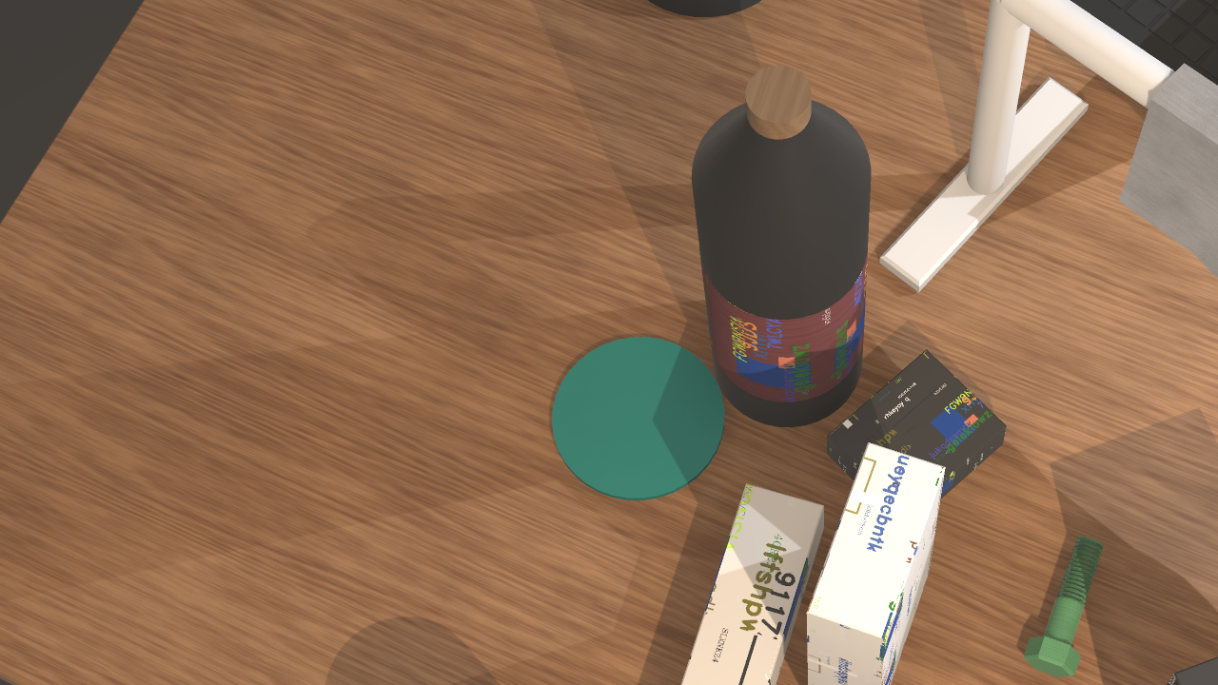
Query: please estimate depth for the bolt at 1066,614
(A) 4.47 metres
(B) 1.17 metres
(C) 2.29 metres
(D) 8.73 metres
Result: (B) 1.17 metres
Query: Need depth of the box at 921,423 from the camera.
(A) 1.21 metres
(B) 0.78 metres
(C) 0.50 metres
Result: (A) 1.21 metres
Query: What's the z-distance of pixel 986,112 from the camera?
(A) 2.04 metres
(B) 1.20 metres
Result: (B) 1.20 metres
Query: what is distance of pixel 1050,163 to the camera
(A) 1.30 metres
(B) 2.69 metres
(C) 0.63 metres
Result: (A) 1.30 metres
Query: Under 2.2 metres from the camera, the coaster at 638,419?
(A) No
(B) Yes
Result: (B) Yes
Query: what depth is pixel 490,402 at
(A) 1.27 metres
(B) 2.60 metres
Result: (A) 1.27 metres
